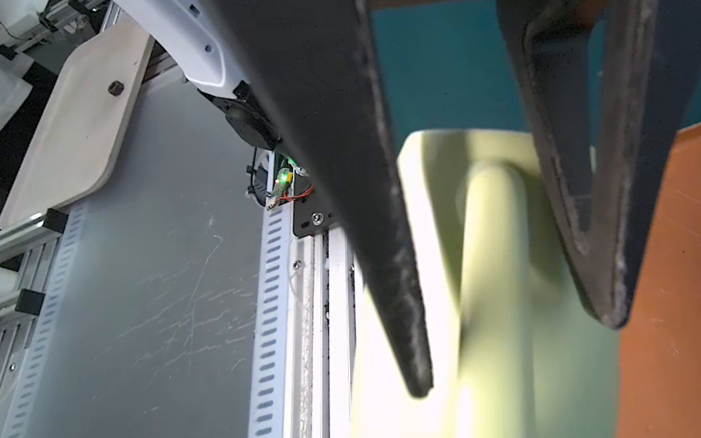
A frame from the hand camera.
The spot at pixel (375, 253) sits 75 millimeters from the camera.
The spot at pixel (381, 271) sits 77 millimeters from the camera.
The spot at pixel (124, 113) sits 861 millimeters from the camera.
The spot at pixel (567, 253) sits 96 millimeters from the camera.
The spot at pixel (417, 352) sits 83 millimeters from the camera.
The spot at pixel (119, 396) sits 581 millimeters from the camera.
